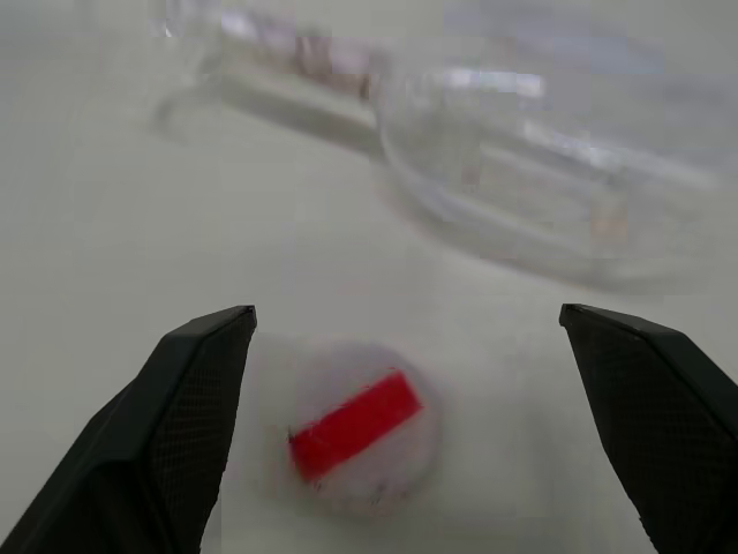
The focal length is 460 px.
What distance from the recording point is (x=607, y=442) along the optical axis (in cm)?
8.5

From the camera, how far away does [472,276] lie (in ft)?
0.469

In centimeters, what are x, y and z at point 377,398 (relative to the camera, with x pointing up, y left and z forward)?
(-2.6, -0.3, 9.8)

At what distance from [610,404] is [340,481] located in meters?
0.054

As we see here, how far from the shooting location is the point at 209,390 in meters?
0.075

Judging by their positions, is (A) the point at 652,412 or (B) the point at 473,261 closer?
(A) the point at 652,412

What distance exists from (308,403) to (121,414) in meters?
0.046

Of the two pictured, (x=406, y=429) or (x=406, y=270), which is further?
(x=406, y=270)

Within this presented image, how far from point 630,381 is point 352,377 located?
2.22 inches

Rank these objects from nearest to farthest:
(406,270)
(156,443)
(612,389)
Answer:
1. (156,443)
2. (612,389)
3. (406,270)

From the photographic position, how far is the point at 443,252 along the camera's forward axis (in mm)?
147

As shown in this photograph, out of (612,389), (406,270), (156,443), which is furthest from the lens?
(406,270)

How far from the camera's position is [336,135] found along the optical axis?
161mm

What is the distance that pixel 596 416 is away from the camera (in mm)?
89

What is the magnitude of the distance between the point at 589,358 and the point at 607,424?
0.043 feet

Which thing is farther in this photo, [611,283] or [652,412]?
[611,283]

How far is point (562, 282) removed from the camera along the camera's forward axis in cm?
14.6

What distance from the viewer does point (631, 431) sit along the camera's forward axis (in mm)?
77

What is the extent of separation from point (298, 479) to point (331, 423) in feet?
0.043

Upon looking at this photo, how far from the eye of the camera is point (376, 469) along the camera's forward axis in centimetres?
9.5

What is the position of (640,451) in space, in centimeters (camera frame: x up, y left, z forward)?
(-2.8, -4.5, 7.4)

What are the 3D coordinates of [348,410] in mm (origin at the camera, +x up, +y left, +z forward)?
(-27, 3, 96)

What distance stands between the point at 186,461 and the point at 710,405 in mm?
74
